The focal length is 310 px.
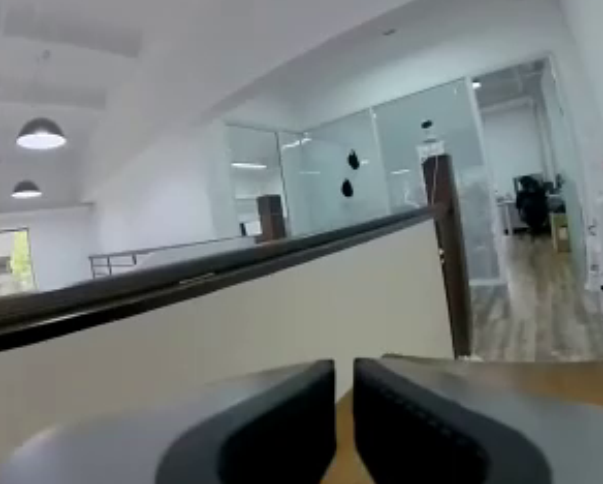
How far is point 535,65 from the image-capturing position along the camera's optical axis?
2665mm

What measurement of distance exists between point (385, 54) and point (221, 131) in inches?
88.99

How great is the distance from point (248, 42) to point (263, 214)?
1.45 meters

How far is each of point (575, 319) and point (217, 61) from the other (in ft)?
12.29

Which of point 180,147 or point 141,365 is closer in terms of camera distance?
point 141,365

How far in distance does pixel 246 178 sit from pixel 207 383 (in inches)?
145.56

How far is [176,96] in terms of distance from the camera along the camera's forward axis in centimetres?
307.2

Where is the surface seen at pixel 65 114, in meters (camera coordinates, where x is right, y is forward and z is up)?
(-3.567, 3.909, 1.771)

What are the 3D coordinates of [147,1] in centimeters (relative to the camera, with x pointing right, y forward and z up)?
(-178.4, 272.1, 256.7)

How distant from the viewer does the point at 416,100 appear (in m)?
3.47

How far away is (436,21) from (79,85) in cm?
484.7

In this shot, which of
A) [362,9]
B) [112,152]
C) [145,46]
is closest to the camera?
[362,9]

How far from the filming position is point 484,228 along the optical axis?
3.22 meters

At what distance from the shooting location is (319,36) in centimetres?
188.6

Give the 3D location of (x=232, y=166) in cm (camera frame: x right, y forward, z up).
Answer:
(-83.6, 364.0, 88.7)

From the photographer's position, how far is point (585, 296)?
2.11m

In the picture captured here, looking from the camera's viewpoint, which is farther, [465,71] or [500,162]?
[500,162]

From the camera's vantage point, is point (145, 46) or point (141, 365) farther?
point (145, 46)

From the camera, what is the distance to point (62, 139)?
2.90 m

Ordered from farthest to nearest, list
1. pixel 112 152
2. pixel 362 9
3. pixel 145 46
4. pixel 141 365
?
pixel 112 152, pixel 145 46, pixel 362 9, pixel 141 365

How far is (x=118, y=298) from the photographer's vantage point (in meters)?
0.32

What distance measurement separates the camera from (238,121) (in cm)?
372.8

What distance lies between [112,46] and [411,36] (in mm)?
3714
